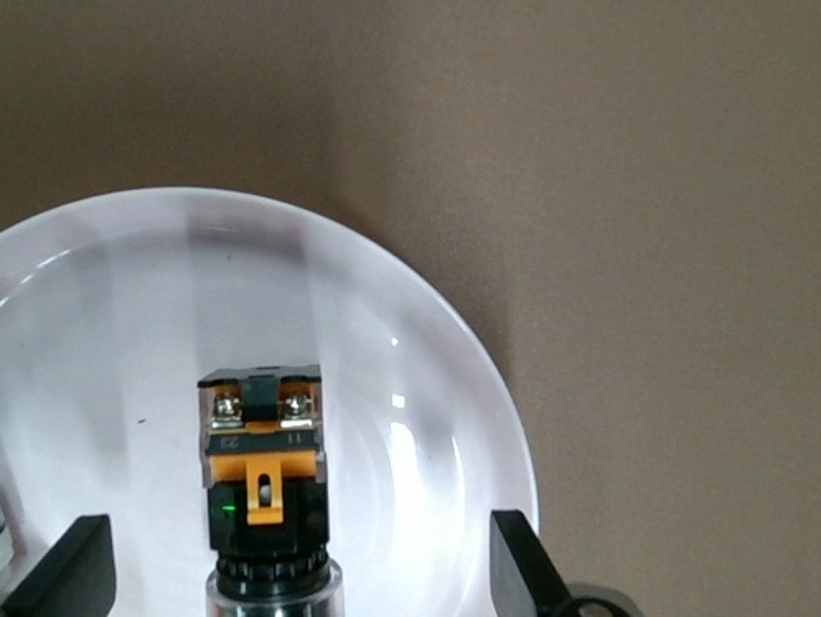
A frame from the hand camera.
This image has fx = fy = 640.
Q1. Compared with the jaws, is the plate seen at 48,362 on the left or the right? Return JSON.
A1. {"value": "left"}

